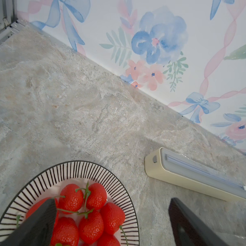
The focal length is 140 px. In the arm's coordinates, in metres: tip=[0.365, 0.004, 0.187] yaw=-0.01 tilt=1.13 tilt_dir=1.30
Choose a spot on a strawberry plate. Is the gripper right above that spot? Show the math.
Strawberry plate: pixel (72, 168)
Going straight down, the gripper lands at: (67, 214)
Error right in the image ≈ -0.003 m
Error up in the image ≈ 0.062 m
Image right, in the arm's axes = (cos(yaw), sin(yaw)) = (cos(-0.01), sin(-0.01)) = (1.000, -0.010)
Image up, in the arm's axes = (-sin(yaw), cos(yaw)) = (0.010, 1.000)
Move = error right · image right + error up · image up = -0.003 · (1.000, -0.010) + 0.062 · (0.010, 1.000) = (-0.002, 0.062) m
Goal = tip + move = (0.365, 0.004) + (-0.002, 0.062) = (0.363, 0.066) m
Distance to move = √((-0.002)² + 0.062²) = 0.062 m
Lined up (within 0.02 m)? 0.062 ≥ 0.02, so no
